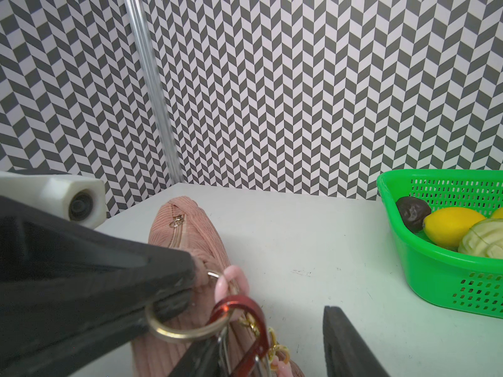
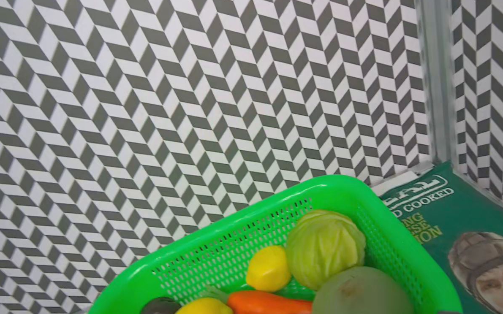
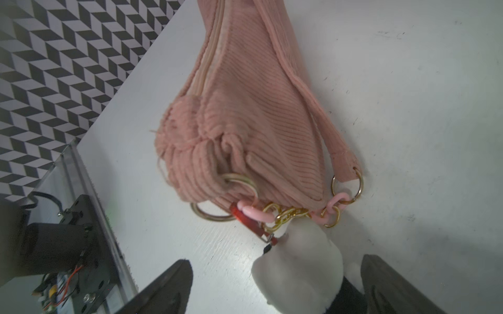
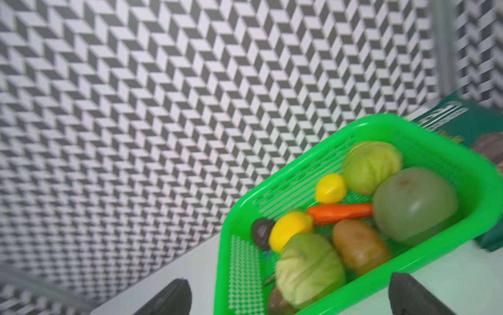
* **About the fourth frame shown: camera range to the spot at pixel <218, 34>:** 376 millimetres
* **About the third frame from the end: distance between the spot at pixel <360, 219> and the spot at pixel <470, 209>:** 136 millimetres
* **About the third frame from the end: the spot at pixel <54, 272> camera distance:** 513 millimetres
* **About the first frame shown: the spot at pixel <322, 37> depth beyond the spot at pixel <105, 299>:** 379 millimetres
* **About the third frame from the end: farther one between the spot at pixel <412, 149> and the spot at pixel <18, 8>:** The spot at pixel <412, 149>
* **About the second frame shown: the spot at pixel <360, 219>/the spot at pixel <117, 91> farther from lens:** The spot at pixel <117, 91>
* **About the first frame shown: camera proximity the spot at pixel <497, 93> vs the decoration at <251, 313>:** The decoration at <251, 313>
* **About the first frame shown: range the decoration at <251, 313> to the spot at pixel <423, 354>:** 238 millimetres
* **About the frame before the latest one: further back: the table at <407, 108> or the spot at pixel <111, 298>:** The spot at pixel <111, 298>
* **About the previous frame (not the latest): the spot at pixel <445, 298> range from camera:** 120 millimetres
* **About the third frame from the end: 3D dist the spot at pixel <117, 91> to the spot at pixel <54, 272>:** 333 millimetres
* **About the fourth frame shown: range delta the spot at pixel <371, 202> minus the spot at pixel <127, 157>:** -129 millimetres
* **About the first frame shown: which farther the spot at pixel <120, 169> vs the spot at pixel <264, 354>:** The spot at pixel <120, 169>
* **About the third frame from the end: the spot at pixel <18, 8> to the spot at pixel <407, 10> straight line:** 490 millimetres
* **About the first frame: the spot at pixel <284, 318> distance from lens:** 256 millimetres
